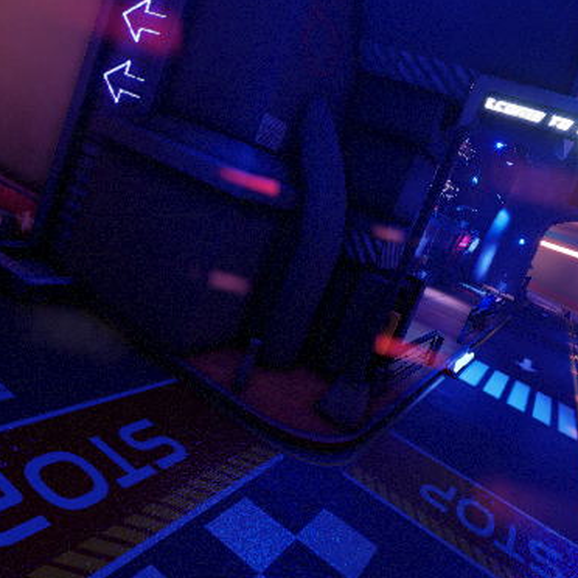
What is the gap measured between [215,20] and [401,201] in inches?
236

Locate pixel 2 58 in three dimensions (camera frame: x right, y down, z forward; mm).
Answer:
(-7979, -6507, 14033)

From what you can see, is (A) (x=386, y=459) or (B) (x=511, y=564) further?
(A) (x=386, y=459)

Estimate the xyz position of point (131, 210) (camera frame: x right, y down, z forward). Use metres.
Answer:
(-3.36, -1.73, 10.86)

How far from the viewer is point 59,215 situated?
12516 mm

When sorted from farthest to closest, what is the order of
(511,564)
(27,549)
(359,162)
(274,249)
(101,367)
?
(359,162) → (274,249) → (101,367) → (511,564) → (27,549)

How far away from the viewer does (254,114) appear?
9.77 metres

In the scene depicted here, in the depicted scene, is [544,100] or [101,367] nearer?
[544,100]

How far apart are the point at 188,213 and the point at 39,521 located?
592cm

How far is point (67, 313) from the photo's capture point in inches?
428

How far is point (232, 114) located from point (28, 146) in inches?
278

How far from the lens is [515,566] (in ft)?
26.7

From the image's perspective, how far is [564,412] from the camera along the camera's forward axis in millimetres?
17810

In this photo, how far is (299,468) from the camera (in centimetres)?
855

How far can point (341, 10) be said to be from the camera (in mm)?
10297

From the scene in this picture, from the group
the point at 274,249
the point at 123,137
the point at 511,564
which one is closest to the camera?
the point at 511,564

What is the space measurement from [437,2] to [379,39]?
5.51ft

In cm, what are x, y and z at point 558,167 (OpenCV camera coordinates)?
(1910, -868, 3345)

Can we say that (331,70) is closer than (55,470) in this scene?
No

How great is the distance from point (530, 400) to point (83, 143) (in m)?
16.5

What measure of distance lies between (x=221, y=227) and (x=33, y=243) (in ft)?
19.1

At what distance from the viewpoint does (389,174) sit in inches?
481

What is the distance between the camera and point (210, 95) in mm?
10282
